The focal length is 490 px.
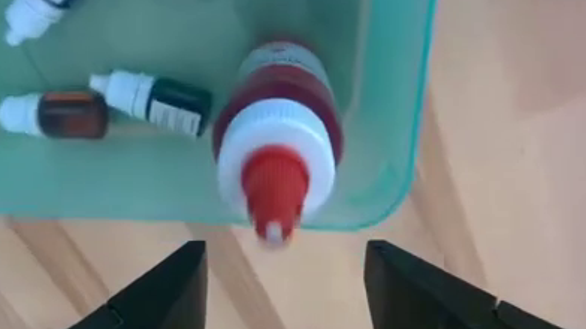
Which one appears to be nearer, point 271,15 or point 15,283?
point 271,15

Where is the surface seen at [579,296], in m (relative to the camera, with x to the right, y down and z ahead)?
(0.137, 0.064, 0.242)

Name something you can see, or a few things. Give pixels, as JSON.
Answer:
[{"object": "red food coloring bottle", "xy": [275, 120]}]

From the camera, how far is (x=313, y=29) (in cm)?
19.4

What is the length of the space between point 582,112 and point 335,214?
10.8cm

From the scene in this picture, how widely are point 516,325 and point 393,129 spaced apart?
5.66 inches

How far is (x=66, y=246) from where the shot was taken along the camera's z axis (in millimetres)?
231

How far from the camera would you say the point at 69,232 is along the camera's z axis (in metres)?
0.228

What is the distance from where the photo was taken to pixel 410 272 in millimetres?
92

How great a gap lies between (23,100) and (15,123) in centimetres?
1.0

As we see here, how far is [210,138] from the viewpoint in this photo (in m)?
0.211

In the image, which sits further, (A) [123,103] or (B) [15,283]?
(B) [15,283]

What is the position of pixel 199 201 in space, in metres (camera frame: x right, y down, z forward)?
(-0.044, 0.017, 0.222)

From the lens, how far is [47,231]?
0.228m

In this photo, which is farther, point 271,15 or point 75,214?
point 75,214

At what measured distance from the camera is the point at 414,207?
0.735 ft

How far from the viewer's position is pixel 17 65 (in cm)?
19.7

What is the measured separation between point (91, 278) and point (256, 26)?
15.0cm
